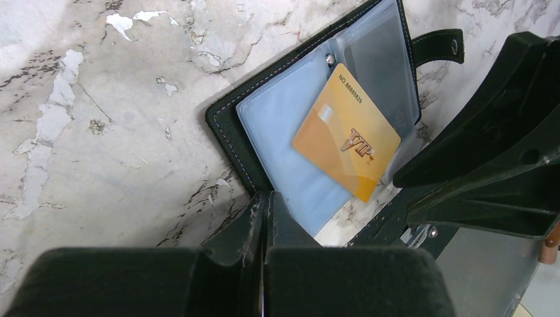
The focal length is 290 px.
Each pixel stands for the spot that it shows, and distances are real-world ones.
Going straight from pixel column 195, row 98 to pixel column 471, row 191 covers 167 mm.
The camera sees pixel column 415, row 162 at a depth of 208 mm.
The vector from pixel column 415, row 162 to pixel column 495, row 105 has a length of 60 mm.
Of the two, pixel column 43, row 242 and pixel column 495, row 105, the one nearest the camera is pixel column 43, row 242.
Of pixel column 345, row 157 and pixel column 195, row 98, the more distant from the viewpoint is pixel column 345, row 157.
